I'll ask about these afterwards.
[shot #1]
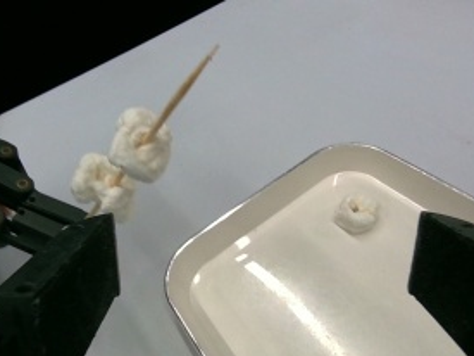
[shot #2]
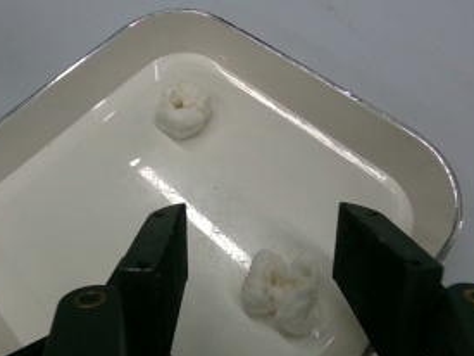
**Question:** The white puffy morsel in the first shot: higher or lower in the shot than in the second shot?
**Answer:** Lower

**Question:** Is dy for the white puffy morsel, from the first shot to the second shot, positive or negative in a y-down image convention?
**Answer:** Negative

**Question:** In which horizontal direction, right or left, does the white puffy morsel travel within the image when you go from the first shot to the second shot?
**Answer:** Left

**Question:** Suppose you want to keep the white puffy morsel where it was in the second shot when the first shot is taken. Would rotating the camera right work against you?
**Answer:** No

